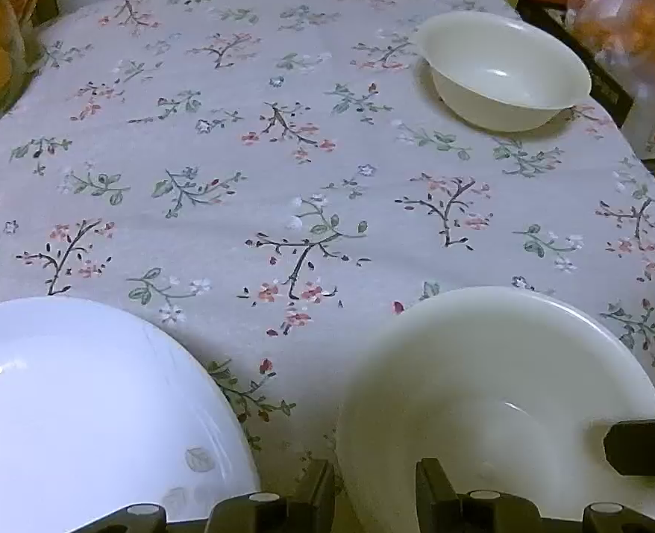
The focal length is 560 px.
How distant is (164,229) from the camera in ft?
0.901

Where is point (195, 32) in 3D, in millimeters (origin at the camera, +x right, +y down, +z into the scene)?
(-104, -184, 397)

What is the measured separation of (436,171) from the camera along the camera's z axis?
12.28 inches

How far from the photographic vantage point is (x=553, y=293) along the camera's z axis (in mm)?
265

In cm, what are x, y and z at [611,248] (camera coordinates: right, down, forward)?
(15.9, -1.4, 28.5)

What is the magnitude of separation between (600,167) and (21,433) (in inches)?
13.77

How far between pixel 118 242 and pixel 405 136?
0.176 metres

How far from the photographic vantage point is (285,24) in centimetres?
40.9

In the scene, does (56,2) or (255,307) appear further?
(56,2)

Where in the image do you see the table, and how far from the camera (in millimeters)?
(230, 192), 293 millimeters

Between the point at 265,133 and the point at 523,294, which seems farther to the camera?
the point at 265,133

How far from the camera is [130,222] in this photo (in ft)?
0.907

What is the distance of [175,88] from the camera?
349 millimetres

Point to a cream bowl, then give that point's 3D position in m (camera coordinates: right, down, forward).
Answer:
(497, 390), at (0.063, 0.045, 0.195)

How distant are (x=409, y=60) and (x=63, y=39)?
0.890 ft

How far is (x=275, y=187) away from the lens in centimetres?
29.6

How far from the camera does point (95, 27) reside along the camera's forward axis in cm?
39.4

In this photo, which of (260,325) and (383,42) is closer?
(260,325)

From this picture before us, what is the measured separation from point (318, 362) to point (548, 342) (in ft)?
0.317
